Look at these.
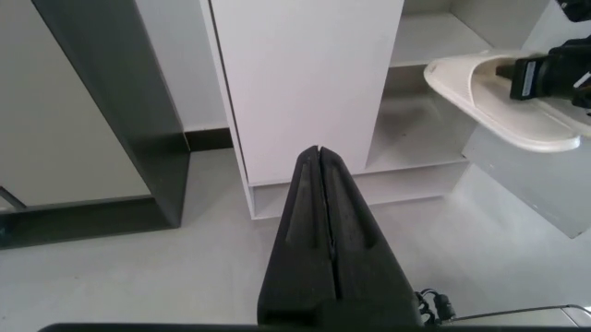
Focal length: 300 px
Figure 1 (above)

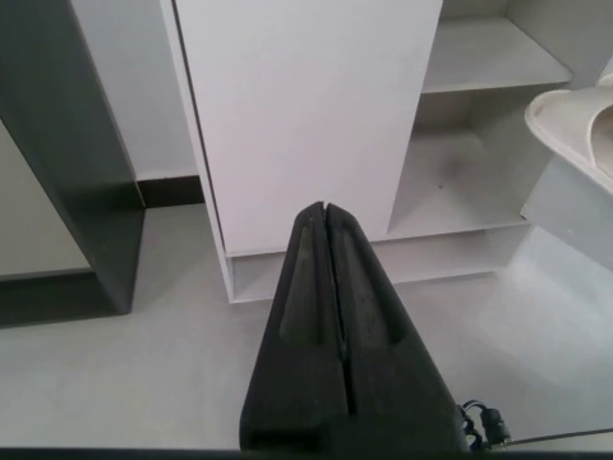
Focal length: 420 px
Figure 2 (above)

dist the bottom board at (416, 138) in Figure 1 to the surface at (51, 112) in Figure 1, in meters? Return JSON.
{"result_m": 0.74}
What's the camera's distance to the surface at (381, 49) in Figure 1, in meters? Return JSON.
{"result_m": 0.47}
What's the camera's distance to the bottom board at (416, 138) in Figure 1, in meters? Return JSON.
{"result_m": 0.75}
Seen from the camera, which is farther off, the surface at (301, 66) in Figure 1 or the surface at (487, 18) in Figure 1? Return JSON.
{"result": "surface at (487, 18) in Figure 1"}
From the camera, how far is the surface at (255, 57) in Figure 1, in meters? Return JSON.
{"result_m": 0.46}
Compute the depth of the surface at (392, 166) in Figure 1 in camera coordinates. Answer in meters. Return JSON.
{"result_m": 0.70}
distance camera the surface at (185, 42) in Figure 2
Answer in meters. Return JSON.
{"result_m": 0.42}
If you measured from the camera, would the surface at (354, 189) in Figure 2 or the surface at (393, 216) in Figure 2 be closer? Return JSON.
{"result": "surface at (354, 189) in Figure 2"}
